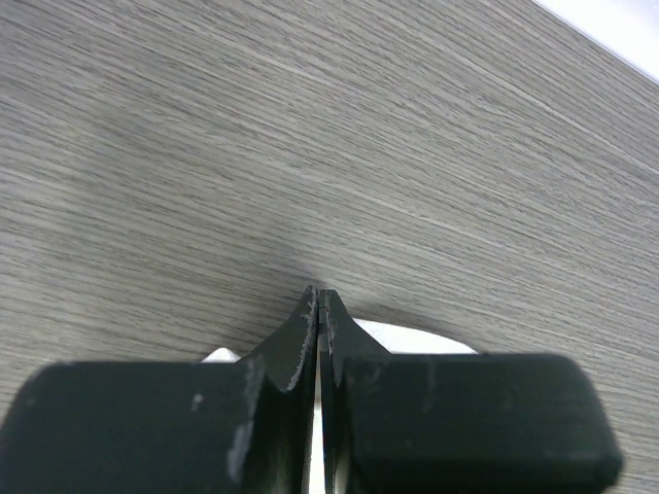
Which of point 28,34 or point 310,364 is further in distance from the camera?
point 28,34

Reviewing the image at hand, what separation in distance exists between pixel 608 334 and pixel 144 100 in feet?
0.759

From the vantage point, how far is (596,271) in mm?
197

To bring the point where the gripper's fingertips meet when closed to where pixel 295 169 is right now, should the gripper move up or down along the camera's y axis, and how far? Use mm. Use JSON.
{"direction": "up", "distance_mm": 48}

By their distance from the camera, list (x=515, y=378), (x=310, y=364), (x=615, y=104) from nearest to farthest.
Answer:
(x=515, y=378), (x=310, y=364), (x=615, y=104)

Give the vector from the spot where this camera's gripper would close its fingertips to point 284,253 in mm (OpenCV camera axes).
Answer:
(-14, -17, 1)

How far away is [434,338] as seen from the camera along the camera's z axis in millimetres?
166

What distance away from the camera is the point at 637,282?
8.11 inches

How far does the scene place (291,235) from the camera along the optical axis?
151mm

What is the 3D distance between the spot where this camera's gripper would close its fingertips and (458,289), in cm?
6.3

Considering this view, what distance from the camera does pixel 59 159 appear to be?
128 millimetres

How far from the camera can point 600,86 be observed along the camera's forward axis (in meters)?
0.196

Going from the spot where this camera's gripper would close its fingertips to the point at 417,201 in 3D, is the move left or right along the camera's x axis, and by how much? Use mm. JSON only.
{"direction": "right", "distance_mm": 39}

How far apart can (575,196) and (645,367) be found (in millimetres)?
100

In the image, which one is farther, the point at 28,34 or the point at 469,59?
the point at 469,59

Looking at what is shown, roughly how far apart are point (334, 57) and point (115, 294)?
11.7cm

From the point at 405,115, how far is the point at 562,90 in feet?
0.281

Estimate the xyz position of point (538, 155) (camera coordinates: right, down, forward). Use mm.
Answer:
(96, -43, 185)

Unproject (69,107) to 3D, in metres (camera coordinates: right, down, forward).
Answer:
(-0.084, -0.046, 0.128)

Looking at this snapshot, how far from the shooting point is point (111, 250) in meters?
0.133

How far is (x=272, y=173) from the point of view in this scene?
149 mm

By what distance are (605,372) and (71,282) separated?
0.238m

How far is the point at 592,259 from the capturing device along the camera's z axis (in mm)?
196

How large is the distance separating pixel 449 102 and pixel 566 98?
65 mm

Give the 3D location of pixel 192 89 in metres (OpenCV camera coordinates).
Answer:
(-0.048, -0.056, 0.140)

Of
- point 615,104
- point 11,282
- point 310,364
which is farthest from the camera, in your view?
point 615,104

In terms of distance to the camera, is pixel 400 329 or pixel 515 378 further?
pixel 400 329
